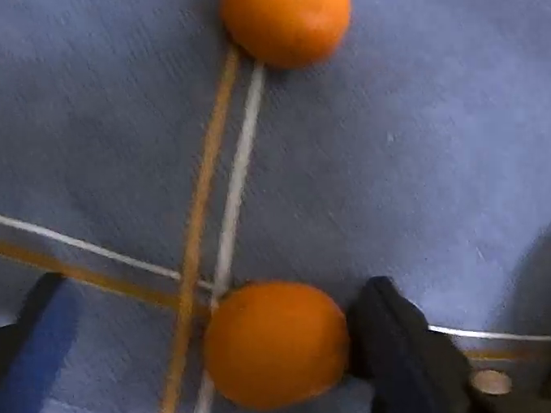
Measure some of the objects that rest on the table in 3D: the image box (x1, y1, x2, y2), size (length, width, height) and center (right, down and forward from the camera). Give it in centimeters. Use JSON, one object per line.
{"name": "orange fruit", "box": [204, 281, 349, 411], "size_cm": [3.3, 3.0, 2.9], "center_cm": [-0.2, 3.4, 12.3]}

